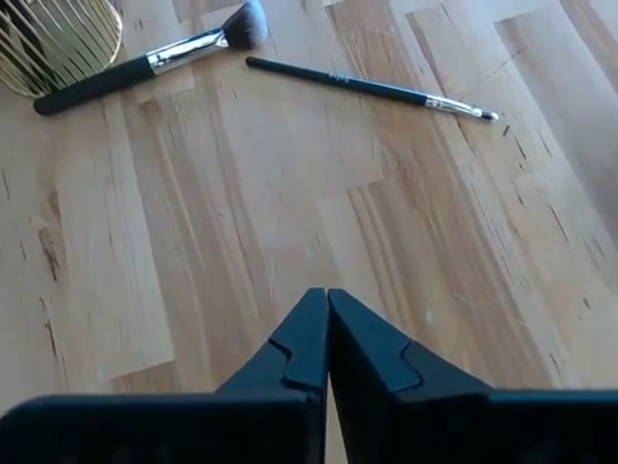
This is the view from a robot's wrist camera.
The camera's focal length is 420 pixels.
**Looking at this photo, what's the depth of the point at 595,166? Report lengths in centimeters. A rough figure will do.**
Approximately 22 cm.

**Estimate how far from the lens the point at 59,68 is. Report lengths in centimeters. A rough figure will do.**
Approximately 23 cm.

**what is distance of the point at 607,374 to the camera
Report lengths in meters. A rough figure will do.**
Approximately 0.19 m.

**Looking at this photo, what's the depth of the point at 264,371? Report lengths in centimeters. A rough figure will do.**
Approximately 6 cm.

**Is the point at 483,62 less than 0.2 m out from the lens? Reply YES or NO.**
NO.

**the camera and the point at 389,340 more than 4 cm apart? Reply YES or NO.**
YES.

